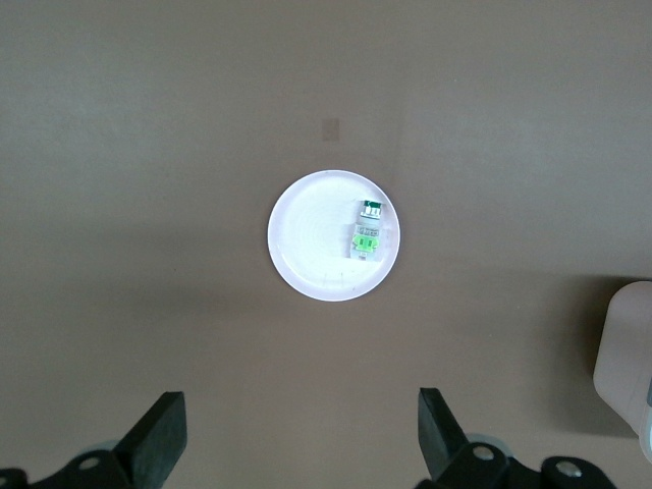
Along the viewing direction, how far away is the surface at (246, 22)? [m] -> 0.522
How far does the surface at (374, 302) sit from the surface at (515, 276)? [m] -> 0.212
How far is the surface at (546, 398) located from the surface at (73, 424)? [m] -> 0.740
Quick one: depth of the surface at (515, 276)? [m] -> 0.579
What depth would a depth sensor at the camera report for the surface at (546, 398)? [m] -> 0.610
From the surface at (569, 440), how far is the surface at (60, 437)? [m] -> 0.806
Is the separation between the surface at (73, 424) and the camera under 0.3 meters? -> no
